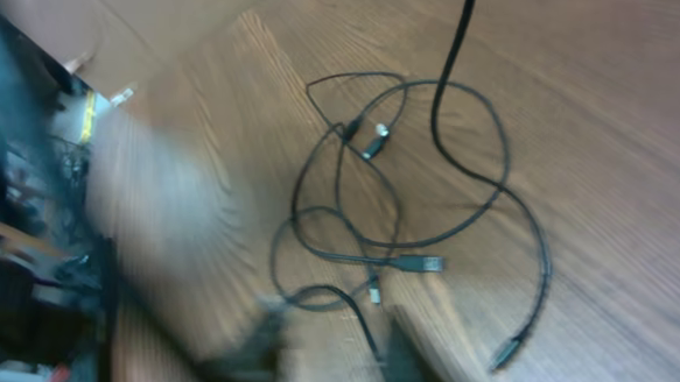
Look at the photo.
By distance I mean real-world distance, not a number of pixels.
[INFO] est. distance the point at column 346, row 41 to the point at column 498, row 108: 28.2 centimeters
[INFO] est. distance the point at column 280, row 168 to the point at column 148, row 197: 23.9 centimeters
[INFO] est. distance the point at column 379, row 55 to the point at column 538, row 345: 41.0 centimeters
[INFO] range to the point at column 346, row 41: 58.5 centimeters
